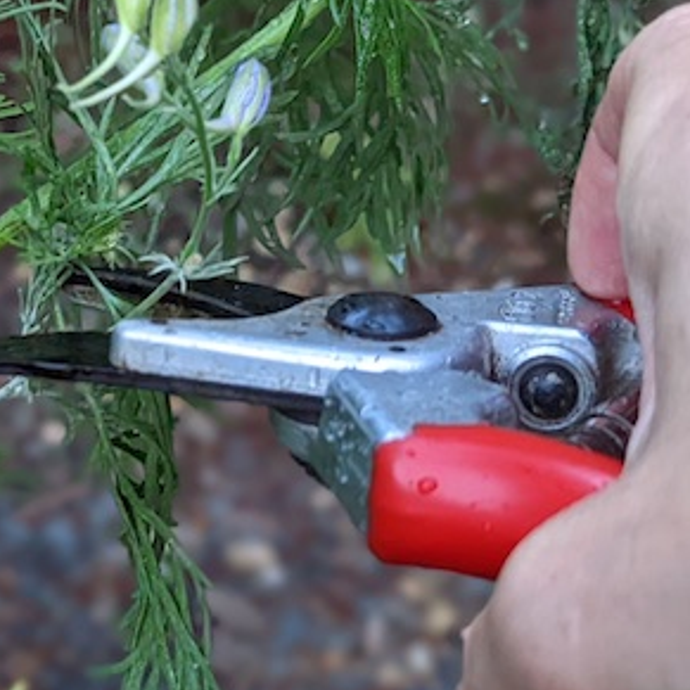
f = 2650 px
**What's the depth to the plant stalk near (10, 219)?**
0.371m

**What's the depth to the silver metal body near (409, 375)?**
0.391m

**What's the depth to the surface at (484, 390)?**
0.392m

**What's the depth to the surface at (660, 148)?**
0.373m

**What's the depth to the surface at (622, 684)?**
0.342m

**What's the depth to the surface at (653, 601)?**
0.337m

